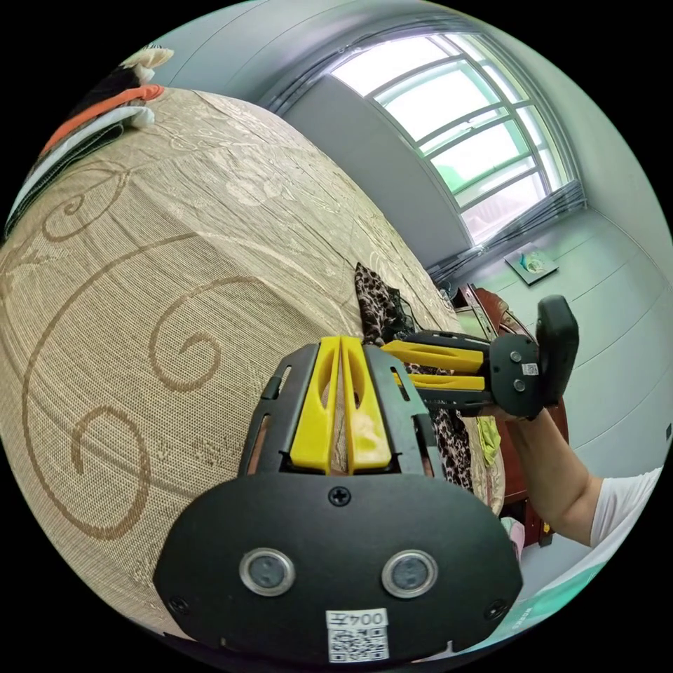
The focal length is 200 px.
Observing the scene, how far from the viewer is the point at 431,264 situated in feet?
8.045

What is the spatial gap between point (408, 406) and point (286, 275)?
23.4 cm

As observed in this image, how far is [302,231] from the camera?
333mm

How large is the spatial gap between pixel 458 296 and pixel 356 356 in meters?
2.536

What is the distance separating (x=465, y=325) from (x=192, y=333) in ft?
7.123

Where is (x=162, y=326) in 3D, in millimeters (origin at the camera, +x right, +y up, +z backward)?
(-143, 13, -120)

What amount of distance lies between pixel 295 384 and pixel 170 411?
10.5 centimetres

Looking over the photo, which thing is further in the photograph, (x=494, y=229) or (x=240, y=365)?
(x=494, y=229)

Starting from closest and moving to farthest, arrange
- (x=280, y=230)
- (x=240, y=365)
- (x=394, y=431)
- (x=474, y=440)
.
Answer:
1. (x=394, y=431)
2. (x=240, y=365)
3. (x=280, y=230)
4. (x=474, y=440)

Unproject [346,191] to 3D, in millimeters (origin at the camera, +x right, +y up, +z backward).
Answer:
(29, 774, -843)

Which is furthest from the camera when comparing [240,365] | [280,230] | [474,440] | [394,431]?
[474,440]

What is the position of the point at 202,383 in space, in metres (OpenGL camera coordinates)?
(-0.107, -0.032, -0.131)

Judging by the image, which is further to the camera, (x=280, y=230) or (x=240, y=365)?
(x=280, y=230)

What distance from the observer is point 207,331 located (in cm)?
14.9

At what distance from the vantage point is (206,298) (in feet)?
0.520

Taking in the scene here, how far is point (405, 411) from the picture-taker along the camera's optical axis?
76 mm

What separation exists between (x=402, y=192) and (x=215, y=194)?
2.190 meters

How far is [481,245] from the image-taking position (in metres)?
2.065

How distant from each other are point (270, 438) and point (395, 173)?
2.337 m

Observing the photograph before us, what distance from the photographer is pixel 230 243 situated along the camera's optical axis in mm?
202

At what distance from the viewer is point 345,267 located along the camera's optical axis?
399mm

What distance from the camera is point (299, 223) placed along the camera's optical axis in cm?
33.8
